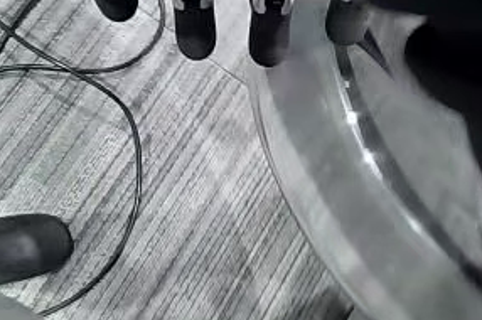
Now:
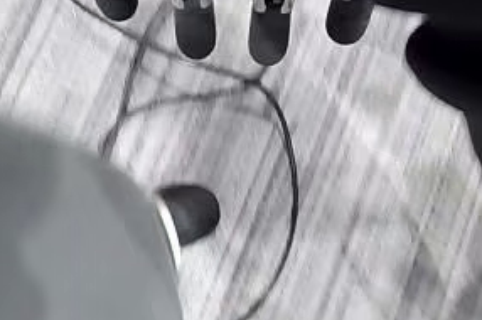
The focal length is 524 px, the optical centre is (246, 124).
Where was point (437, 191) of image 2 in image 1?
[273, 224]
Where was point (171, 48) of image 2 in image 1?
[43, 42]
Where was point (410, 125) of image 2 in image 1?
[260, 160]
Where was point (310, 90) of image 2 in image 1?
[171, 109]
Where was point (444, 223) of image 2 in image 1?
[273, 255]
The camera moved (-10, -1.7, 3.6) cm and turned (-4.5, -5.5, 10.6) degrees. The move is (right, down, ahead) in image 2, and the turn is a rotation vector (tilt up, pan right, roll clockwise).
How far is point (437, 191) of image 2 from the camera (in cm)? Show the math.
Same point in image 1: (273, 224)
Lens distortion: small
Without the rotation = (273, 224) rotated by (4.5, 5.5, -10.6) degrees = (337, 172)
Shift in x = 337 - 437 = -100 px
Pixels from centre = 337 - 246 = 91 px
Depth = (focal length * move right - pixels from centre * move ahead) / shift = (524 * (-10) - 91 * 3.6) / (-100) = (-5240 - 327.6) / (-100) = -5567.6 / (-100) = 55.7 cm
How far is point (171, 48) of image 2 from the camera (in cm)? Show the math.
Same point in image 1: (43, 42)
Lens distortion: small
Without the rotation = (43, 42) rotated by (4.5, 5.5, -10.6) degrees = (82, 37)
Shift in x = 82 - 171 = -89 px
Pixels from centre = 82 - 246 = -164 px
Depth = (focal length * move right - pixels from centre * move ahead) / shift = (524 * (-10) - (-164) * 3.6) / (-89) = (-5240 - (-590.4)) / (-89) = -4649.6 / (-89) = 52.2 cm
